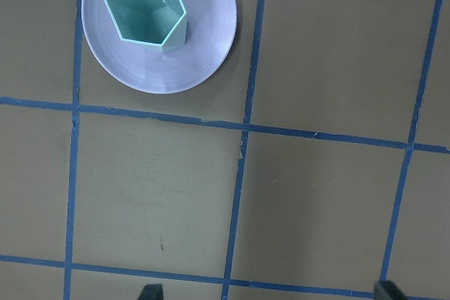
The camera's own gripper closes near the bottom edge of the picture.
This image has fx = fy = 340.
sideways alignment to the plate at [200, 59] (inches) = 2.7 left
TCP approach distance the plate at [200, 59] (inches) = 13.0
